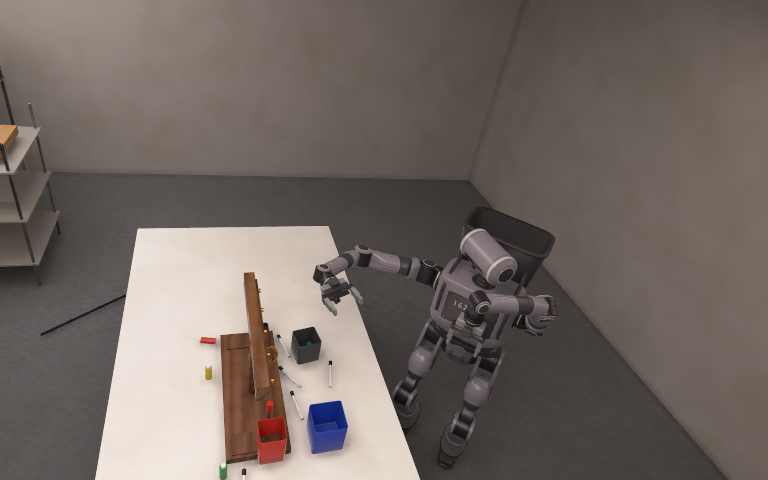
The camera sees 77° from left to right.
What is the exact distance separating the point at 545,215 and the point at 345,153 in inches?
80.87

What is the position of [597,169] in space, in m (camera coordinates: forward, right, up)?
(3.789, 1.666, 0.550)

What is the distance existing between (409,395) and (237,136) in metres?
3.138

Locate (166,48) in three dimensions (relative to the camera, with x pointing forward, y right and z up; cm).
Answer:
(393.8, -176.4, 155.4)

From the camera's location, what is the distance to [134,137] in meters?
4.272

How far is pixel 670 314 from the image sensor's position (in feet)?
10.558

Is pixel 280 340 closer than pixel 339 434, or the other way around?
pixel 339 434

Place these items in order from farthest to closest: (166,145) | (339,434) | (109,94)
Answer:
(166,145) > (109,94) > (339,434)

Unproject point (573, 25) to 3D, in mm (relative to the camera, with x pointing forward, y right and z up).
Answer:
(3997, 1560, 1766)

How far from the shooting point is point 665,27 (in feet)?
10.506

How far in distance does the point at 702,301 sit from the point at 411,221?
8.001 feet

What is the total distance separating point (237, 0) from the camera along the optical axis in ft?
12.748

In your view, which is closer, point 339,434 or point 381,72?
point 339,434

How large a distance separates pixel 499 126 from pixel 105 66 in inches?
142.63

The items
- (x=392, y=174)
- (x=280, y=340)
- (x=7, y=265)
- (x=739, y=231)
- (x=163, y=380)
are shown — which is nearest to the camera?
(x=163, y=380)

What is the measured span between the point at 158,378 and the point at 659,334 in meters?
3.094

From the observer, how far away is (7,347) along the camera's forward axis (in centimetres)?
273.3

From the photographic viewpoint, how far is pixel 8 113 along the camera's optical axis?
138.61 inches

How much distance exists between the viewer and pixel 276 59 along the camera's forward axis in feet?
13.899

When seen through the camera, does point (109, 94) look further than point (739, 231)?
Yes

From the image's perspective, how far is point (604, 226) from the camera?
12.256ft

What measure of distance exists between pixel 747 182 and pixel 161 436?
3.180 m

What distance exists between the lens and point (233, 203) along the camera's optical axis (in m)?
4.351
